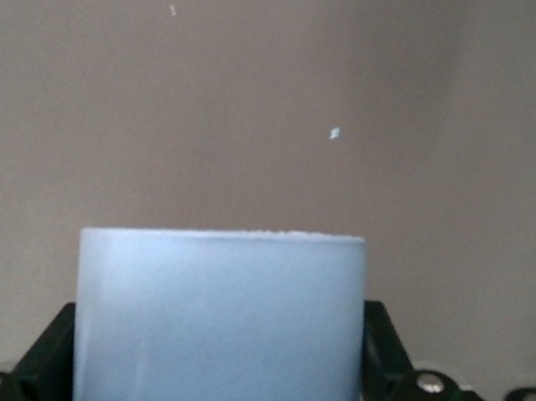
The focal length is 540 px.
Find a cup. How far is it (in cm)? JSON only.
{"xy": [215, 348], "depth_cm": 10.6}
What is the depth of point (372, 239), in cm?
43.1
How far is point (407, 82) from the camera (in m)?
0.421
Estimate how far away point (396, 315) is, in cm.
43.8
